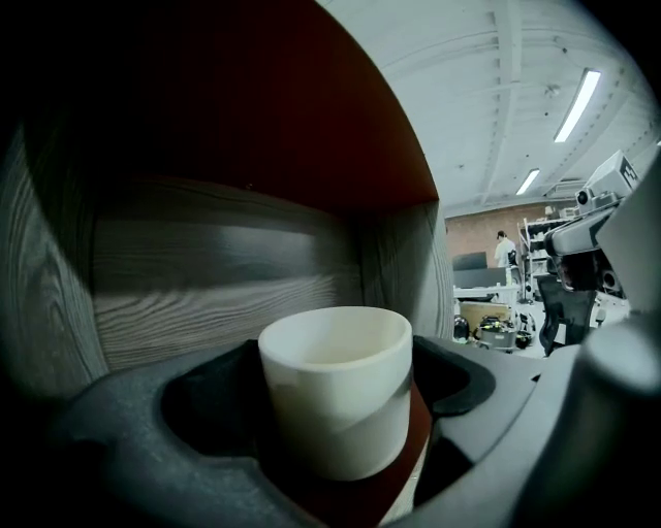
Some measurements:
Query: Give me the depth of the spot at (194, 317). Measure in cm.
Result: About 8.9 cm.
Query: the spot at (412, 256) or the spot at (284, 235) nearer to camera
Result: The spot at (284, 235).
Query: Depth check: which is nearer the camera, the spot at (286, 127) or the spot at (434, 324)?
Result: The spot at (286, 127).
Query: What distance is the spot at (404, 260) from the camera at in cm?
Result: About 21.7 cm.
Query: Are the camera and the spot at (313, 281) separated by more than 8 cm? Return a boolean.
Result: True
